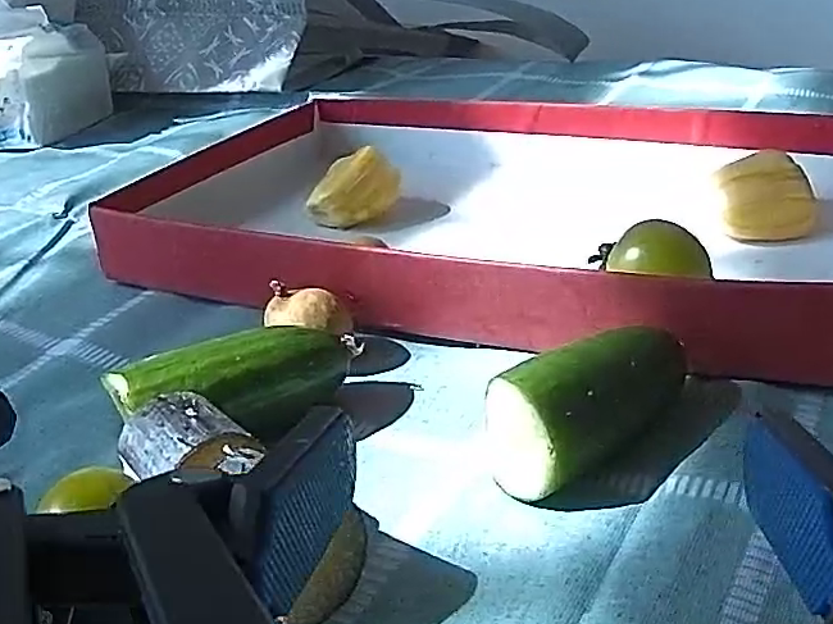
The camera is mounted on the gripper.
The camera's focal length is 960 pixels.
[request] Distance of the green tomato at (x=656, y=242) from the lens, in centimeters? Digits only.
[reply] 32
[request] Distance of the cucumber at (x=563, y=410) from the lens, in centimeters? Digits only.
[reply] 24
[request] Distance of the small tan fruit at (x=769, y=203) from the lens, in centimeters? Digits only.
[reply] 38
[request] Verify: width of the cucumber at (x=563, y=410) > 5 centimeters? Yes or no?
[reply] No
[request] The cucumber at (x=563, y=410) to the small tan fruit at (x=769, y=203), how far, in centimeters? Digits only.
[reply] 17
